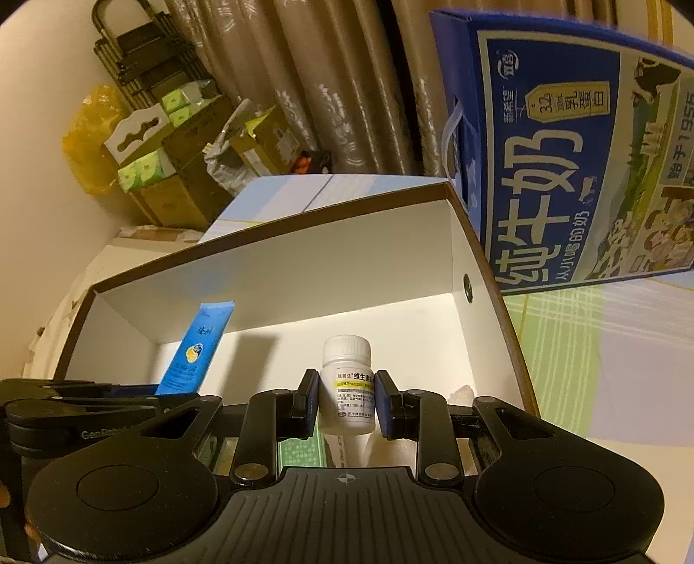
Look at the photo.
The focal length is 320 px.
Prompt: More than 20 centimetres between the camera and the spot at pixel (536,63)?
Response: nope

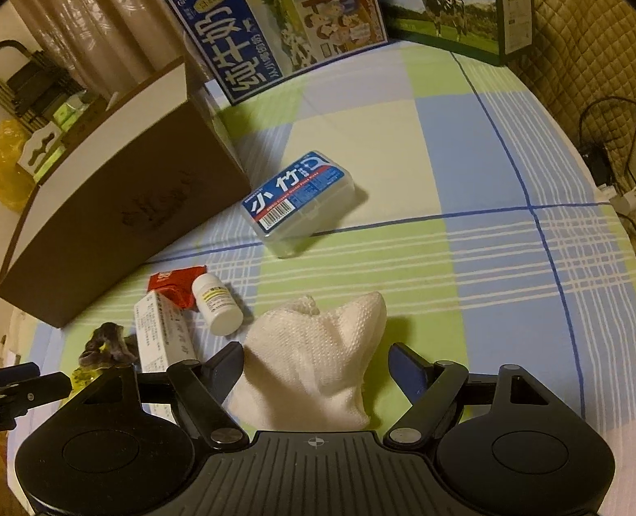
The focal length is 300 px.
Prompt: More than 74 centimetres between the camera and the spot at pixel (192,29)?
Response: nope

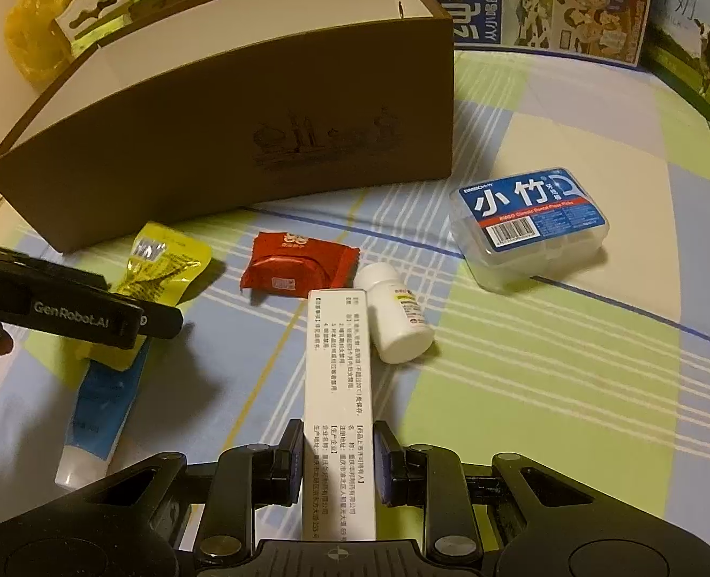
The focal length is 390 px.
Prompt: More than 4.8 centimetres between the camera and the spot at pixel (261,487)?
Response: yep

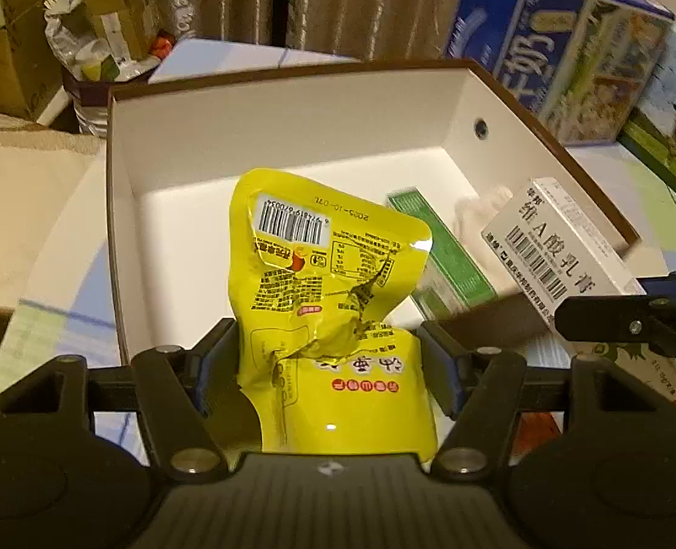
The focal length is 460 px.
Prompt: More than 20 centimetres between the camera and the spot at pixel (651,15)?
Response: yep

